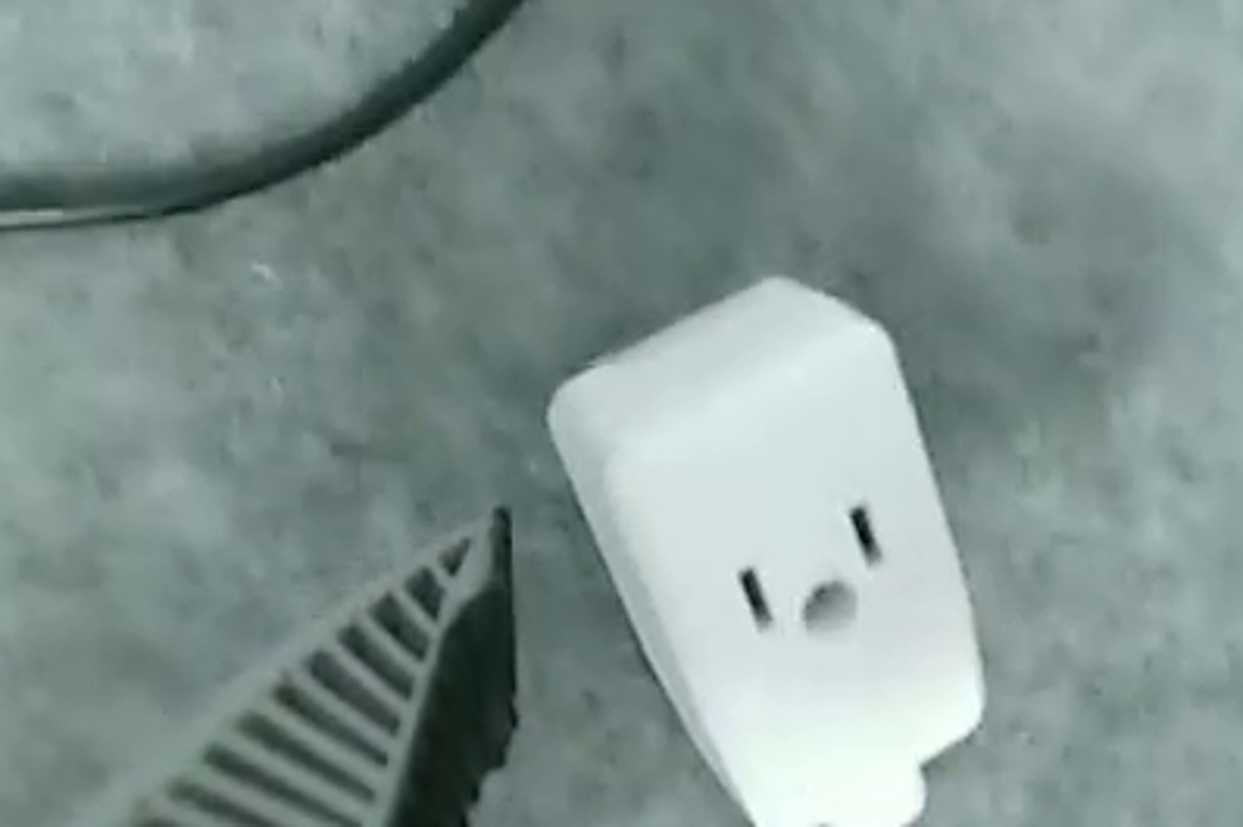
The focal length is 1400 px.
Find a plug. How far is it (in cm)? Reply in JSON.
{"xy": [741, 454], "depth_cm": 12.8}
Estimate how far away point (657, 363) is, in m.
0.137
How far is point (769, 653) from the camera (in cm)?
13.2
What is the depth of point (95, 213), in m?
0.133
